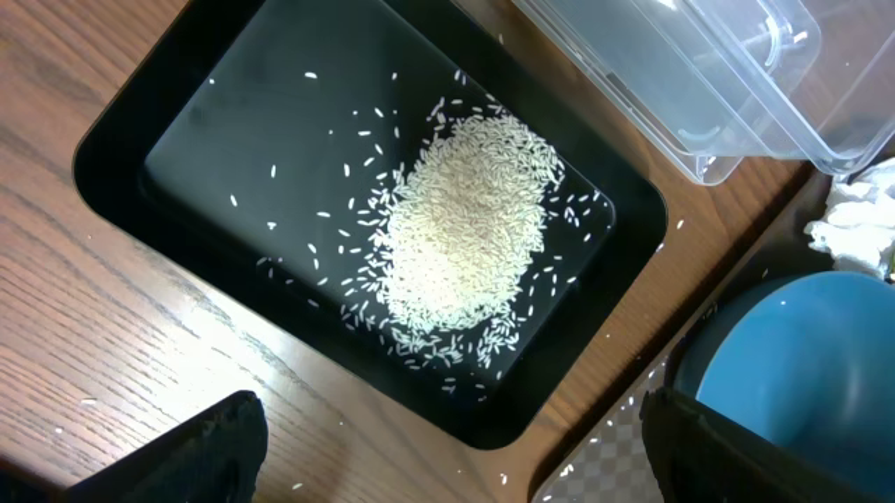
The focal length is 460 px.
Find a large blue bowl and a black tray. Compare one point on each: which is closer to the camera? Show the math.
Large blue bowl: at (800, 370), depth ≈ 34.9 cm
Black tray: at (218, 112), depth ≈ 24.6 cm
Depths: 24.6 < 34.9
Closer to the camera: black tray
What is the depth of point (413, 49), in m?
0.264
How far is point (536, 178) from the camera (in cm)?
28.9
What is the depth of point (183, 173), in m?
0.246
